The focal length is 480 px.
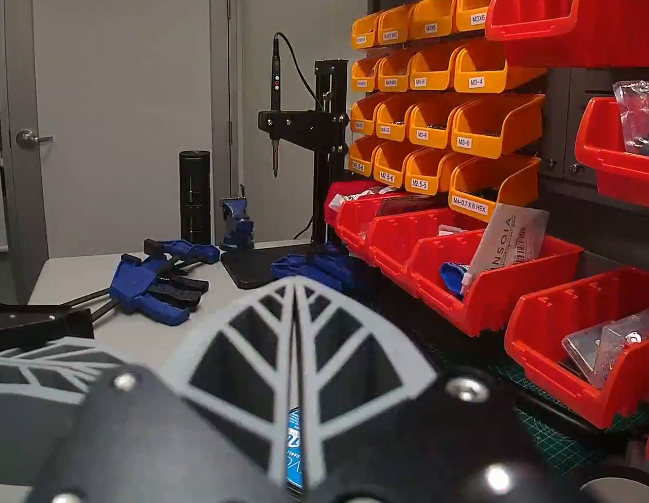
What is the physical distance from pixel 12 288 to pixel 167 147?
1056 millimetres

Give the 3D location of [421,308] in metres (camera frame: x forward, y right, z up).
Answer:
(0.715, 0.141, -0.085)

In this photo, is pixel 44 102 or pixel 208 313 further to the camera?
pixel 44 102

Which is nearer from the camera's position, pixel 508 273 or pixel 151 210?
pixel 508 273

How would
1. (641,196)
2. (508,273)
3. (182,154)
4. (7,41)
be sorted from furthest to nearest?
(7,41) → (182,154) → (508,273) → (641,196)

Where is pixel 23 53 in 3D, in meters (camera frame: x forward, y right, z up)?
(1.944, -1.397, 0.878)

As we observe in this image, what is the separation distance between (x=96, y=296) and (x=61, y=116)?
180.4 centimetres

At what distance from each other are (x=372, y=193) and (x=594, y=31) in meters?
0.461

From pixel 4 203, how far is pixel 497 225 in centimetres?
236.5

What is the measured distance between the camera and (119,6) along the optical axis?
204.8cm

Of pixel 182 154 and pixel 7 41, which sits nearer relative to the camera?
pixel 182 154

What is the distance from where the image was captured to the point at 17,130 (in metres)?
2.042

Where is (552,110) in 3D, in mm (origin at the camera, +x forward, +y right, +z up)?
(551, 275, 162)

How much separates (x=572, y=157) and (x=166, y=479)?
0.584m

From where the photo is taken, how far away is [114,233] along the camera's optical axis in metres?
2.361

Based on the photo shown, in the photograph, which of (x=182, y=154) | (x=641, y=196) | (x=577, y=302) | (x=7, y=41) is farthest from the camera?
(x=7, y=41)

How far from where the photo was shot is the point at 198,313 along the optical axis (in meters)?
0.703

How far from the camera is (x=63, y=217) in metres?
2.250

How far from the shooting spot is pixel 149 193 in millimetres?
2364

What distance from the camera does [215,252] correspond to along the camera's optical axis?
88.6 centimetres

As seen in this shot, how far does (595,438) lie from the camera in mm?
457

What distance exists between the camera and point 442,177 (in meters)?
0.643

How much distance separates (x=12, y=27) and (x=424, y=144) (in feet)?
7.111
